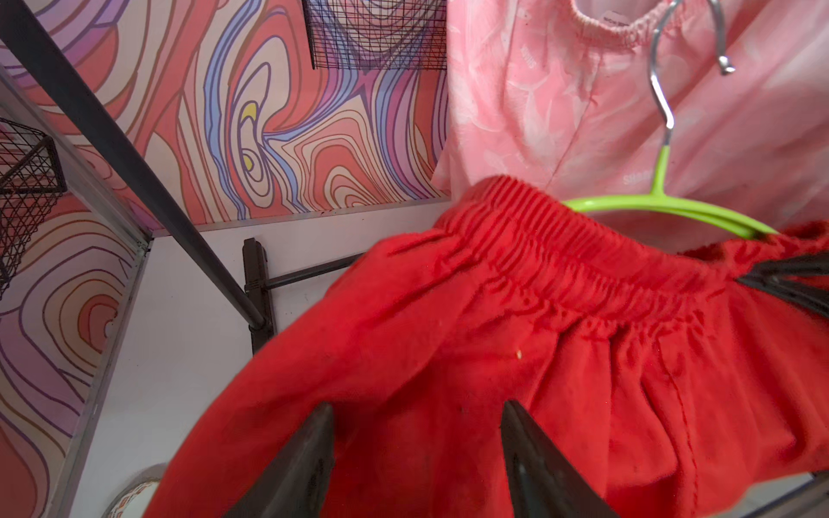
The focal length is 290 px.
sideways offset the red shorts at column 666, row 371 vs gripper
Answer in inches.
4.4 right
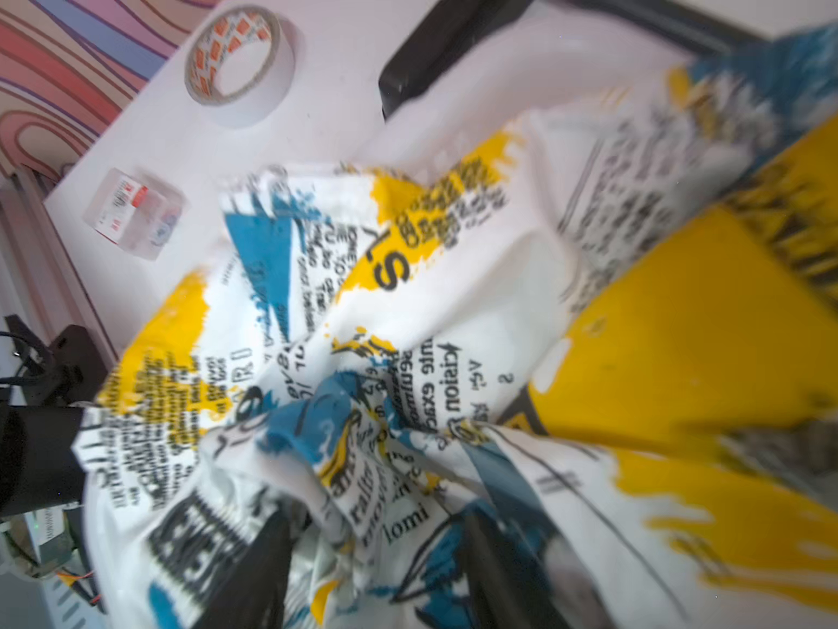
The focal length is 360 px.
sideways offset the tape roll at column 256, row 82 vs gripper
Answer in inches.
3.7 left
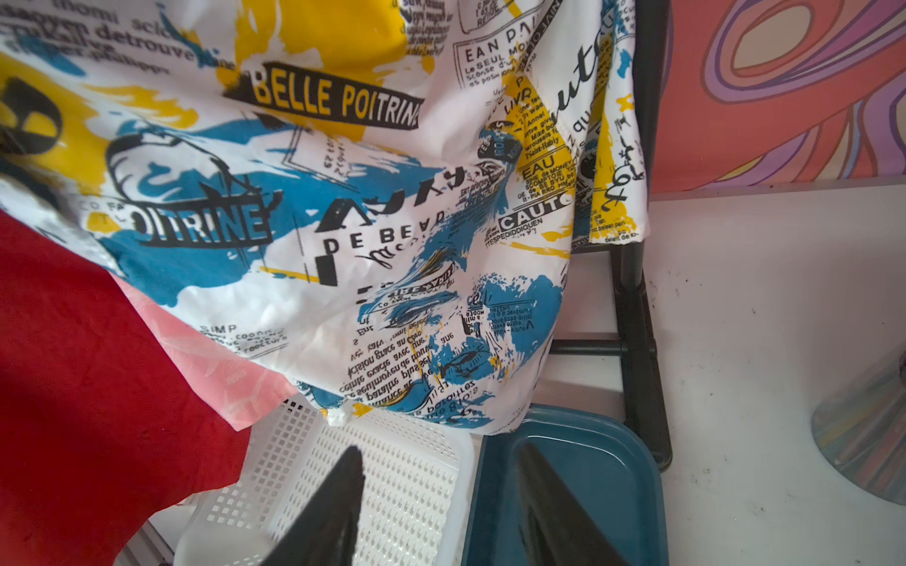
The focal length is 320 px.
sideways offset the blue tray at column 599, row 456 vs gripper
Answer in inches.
7.1 right
